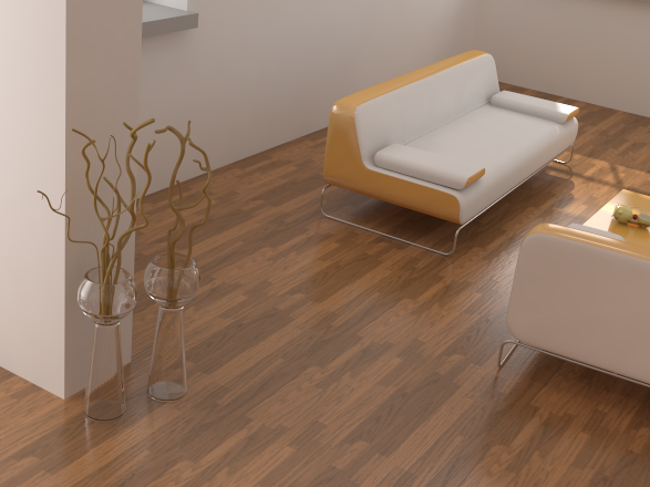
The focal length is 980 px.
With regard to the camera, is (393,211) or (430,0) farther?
(430,0)

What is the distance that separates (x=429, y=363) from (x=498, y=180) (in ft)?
5.32

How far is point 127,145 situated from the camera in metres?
3.45

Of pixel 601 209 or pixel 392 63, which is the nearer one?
pixel 601 209

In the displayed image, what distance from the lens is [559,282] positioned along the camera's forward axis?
3811 millimetres

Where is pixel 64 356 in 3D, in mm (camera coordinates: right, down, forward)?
(-927, 403, 3511)

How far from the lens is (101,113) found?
3283mm

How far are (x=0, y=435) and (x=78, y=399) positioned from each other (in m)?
0.33

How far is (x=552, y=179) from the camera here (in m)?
6.37

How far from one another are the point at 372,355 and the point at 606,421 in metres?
0.95

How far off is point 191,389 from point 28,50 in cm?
139

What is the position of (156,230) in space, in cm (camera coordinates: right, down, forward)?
(-86, -7, 501)

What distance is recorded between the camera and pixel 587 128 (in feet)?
24.8

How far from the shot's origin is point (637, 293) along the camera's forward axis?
368 cm

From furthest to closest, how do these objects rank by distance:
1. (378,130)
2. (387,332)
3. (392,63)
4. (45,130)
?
1. (392,63)
2. (378,130)
3. (387,332)
4. (45,130)

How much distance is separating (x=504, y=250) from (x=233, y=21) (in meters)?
2.02

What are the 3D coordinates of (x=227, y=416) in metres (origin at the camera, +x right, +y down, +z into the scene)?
(-0.35, 0.63, 3.59)

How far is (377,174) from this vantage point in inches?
203

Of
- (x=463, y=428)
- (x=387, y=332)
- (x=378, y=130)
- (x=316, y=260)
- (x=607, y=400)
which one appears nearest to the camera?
(x=463, y=428)

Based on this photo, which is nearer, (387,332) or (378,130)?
(387,332)

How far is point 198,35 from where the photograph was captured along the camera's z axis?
5386mm

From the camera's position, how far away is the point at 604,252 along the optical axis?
3.69m

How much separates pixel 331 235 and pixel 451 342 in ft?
3.79
